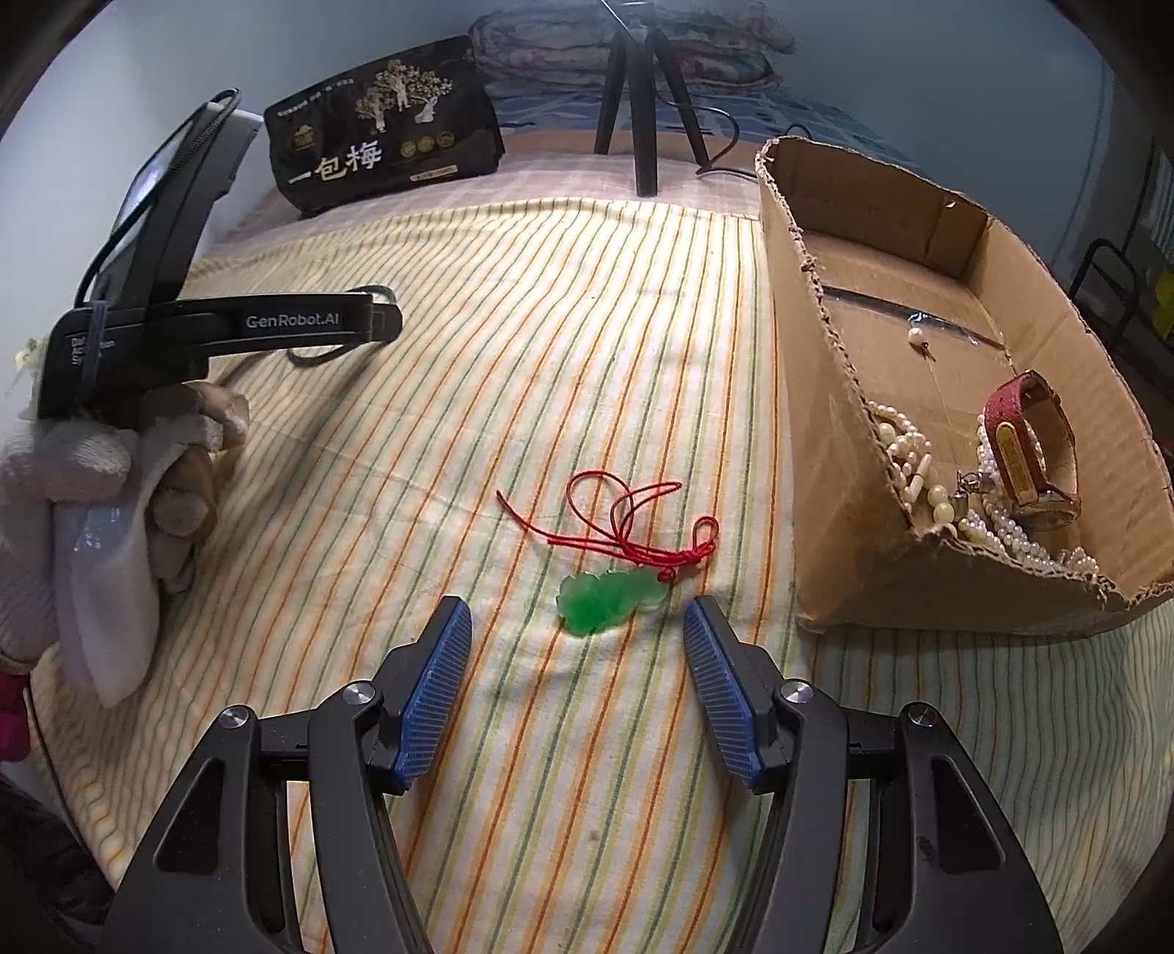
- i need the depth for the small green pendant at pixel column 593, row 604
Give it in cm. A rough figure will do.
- 12 centimetres
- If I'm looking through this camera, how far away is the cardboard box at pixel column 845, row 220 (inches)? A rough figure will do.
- 8 inches
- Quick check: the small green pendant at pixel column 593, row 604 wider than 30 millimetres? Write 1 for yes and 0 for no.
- 0
